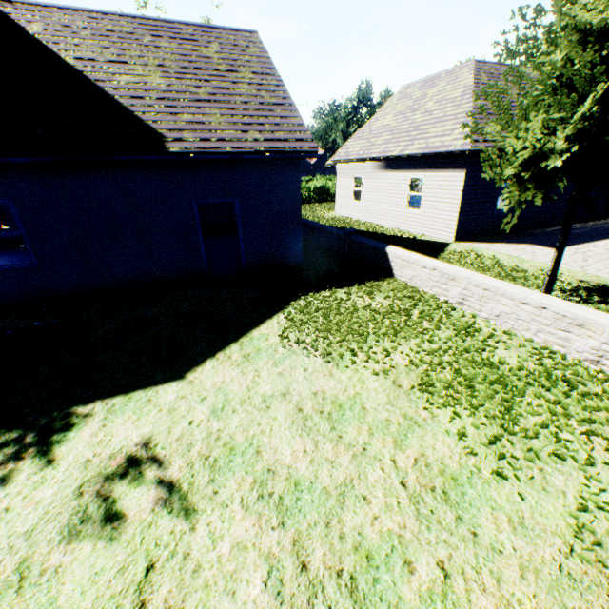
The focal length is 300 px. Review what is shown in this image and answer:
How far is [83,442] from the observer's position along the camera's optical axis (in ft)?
12.2

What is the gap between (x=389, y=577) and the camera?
2408 mm

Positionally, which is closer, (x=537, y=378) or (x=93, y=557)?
(x=93, y=557)

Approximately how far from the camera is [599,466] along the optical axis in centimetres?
322

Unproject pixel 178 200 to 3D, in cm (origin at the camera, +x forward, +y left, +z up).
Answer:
(823, 341, 282)

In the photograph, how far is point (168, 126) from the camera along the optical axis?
7977 millimetres

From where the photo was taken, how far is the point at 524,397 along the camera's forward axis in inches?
166

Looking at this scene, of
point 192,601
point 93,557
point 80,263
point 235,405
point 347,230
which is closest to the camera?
point 192,601

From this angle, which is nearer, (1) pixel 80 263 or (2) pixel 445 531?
(2) pixel 445 531

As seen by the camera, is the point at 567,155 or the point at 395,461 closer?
the point at 395,461

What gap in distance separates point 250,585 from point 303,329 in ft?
13.7

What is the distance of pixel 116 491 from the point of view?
3.13 m

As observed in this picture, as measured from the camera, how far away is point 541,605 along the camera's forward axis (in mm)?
2227

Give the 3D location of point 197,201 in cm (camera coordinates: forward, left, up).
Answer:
(840, 295, 285)

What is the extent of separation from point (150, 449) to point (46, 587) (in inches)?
51.8

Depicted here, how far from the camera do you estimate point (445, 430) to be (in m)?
3.69

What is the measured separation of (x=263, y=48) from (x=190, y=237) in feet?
26.6

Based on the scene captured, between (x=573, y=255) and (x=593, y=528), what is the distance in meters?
10.9

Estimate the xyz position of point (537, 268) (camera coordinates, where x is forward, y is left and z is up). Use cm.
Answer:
(927, -708, 109)

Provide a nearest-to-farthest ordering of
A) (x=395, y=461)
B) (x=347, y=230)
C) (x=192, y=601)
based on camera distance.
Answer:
(x=192, y=601) → (x=395, y=461) → (x=347, y=230)

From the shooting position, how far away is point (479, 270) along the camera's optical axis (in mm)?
9055

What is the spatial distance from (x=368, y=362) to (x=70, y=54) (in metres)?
11.5

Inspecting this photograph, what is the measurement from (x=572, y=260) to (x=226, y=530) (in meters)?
12.4
